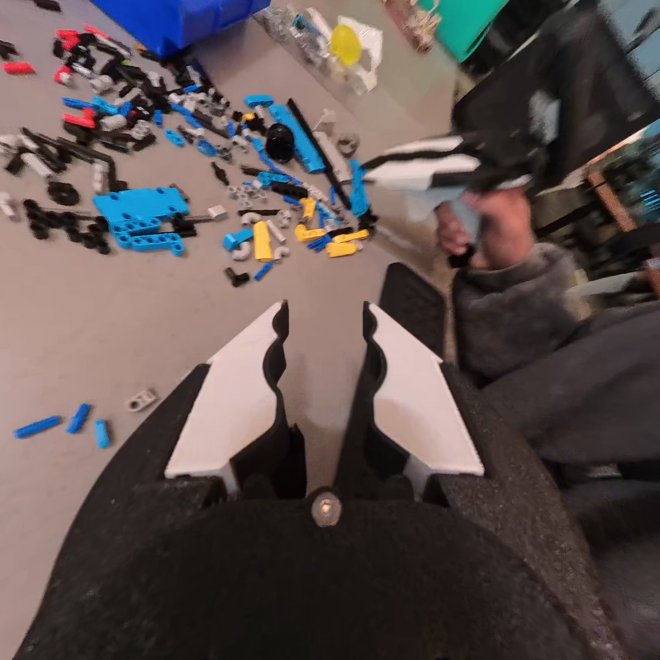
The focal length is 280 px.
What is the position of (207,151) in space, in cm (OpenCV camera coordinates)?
(-11.4, -16.7, 25.9)

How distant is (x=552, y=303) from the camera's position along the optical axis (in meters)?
0.31

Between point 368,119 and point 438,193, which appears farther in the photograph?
point 368,119

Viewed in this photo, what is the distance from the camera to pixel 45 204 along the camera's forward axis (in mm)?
179

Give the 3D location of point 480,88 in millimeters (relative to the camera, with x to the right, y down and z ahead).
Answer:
(551, -883, 1014)

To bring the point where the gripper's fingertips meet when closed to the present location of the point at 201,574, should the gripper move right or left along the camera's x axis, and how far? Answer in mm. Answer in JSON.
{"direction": "left", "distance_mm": 20}

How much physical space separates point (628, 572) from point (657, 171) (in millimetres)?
4945

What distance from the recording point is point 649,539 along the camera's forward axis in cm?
18.4

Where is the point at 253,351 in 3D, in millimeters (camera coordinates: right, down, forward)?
(-27, 8, 97)

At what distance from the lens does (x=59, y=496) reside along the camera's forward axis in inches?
5.63

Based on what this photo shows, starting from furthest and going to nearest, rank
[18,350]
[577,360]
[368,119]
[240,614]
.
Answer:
[368,119] → [577,360] → [18,350] → [240,614]

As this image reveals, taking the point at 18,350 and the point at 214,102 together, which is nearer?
the point at 18,350

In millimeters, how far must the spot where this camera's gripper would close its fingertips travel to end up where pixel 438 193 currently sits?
200

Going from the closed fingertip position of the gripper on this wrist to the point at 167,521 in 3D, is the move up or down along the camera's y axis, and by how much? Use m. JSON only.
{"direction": "down", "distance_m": 0.051}

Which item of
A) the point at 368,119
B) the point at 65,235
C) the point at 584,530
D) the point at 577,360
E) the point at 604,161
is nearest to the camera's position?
the point at 65,235

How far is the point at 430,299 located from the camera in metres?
0.35

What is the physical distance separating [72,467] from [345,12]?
838mm

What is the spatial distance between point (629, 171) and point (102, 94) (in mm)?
3764

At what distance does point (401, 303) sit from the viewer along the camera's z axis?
317 millimetres

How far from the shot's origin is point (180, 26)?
9.27 inches

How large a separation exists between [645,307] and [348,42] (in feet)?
1.83

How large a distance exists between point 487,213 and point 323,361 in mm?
214

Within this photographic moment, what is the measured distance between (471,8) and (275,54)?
0.88 meters

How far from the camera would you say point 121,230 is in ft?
0.63

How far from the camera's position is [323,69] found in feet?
1.41

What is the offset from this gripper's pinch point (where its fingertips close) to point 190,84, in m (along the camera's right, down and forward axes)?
(-0.136, -0.226, 0.118)

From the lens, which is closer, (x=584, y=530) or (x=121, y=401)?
(x=121, y=401)
